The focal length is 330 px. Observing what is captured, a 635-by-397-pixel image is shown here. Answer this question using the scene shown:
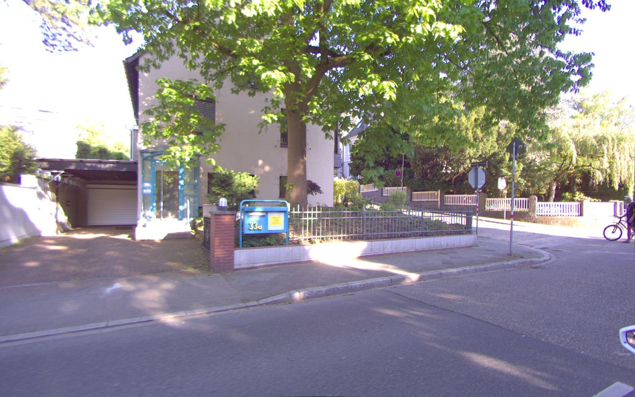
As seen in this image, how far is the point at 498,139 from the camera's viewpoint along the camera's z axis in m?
24.9

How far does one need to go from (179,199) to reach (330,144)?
8098 millimetres

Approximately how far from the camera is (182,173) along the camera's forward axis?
14.0 metres

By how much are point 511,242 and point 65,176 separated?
20.7 m

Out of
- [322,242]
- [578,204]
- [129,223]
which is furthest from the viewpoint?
[578,204]

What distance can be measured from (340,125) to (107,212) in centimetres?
1676

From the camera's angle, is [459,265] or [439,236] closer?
[459,265]

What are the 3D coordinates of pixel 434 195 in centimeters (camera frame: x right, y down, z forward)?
(956, -44, 2723)

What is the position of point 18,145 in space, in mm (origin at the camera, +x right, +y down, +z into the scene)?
(-20141, -3550, 21734)

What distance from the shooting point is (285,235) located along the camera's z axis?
7732 mm

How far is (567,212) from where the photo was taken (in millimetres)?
20930

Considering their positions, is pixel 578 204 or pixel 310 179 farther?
pixel 578 204

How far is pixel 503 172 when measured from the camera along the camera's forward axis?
22.2 meters

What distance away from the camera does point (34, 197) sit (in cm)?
1181

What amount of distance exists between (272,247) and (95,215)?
1700 cm

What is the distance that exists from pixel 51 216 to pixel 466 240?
658 inches

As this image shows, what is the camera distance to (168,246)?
9142 millimetres

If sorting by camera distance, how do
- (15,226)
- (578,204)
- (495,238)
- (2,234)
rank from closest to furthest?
(2,234), (15,226), (495,238), (578,204)

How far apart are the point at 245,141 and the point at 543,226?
1657cm

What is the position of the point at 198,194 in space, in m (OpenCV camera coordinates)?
(-5.34, -0.30, 14.30)

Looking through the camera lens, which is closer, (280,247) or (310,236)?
(280,247)

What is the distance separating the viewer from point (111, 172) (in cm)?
1632

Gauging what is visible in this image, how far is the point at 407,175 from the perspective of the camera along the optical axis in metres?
29.3
